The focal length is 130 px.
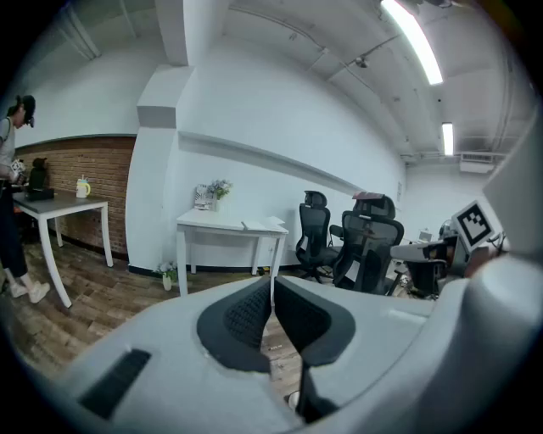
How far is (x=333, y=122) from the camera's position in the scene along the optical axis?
156.3 cm

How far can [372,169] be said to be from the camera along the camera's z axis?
209.7 cm

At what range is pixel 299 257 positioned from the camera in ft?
4.942

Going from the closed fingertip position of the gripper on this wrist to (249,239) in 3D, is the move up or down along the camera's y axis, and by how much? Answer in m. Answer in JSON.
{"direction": "down", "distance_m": 0.236}

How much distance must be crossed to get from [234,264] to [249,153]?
1.327 m

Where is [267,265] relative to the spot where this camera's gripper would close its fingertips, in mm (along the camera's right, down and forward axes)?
(-60, 634, 1566)

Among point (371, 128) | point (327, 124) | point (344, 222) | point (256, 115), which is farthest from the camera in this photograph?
point (371, 128)

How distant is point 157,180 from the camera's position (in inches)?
35.47

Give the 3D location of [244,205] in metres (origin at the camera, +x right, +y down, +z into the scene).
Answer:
(-0.303, -0.113, 1.431)

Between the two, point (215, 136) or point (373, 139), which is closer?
point (215, 136)

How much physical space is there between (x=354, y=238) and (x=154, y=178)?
1.794 meters

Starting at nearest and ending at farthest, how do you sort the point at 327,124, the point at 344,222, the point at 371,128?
the point at 344,222, the point at 327,124, the point at 371,128

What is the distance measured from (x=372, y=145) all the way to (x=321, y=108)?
4.944 ft

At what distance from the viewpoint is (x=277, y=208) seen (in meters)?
1.592

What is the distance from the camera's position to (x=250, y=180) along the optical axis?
4.623ft

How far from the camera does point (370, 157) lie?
6.656 feet

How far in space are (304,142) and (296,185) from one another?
0.546 meters

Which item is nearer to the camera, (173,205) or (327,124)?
(173,205)

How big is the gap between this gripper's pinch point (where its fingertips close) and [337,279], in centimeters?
114.2

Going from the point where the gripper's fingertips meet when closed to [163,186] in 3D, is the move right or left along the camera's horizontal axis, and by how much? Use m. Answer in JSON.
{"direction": "left", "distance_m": 0.976}

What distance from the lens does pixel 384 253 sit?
27.65 inches

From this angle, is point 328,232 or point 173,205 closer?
point 173,205

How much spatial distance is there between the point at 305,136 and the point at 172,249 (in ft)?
6.700

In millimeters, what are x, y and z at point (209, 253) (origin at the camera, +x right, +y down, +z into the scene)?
(-707, 433, 1360)

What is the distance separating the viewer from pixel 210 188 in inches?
46.18

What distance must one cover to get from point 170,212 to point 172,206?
2.58 inches

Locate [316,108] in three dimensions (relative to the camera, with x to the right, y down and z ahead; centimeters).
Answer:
(63.1, -149.8, 141.7)
